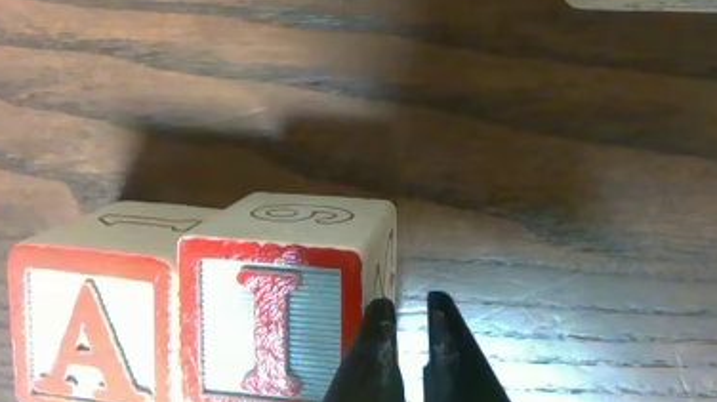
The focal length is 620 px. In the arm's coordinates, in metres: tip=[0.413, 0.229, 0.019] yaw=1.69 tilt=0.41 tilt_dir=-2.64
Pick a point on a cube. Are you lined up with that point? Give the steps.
Cube: at (92, 326)
Going straight down, the gripper lands at: (416, 298)
Gap right in the image ≈ -0.047 m
Gap up in the image ≈ 0.003 m
Image right, in the arm's axes = (cos(yaw), sin(yaw)) = (cos(1.69), sin(1.69)) = (-0.119, 0.993)
Image up, in the arm's axes = (-sin(yaw), cos(yaw)) = (-0.993, -0.119)
Move = gap right × image right + gap up × image up = -0.047 × (-0.119, 0.993) + 0.003 × (-0.993, -0.119) = (0.003, -0.047) m
Target = tip + move = (0.413, 0.229) + (0.003, -0.047) = (0.416, 0.182) m
Distance to move = √(0.003² + (-0.047)²) = 0.047 m
Lined up (within 0.02 m)? 0.047 ≥ 0.02, so no
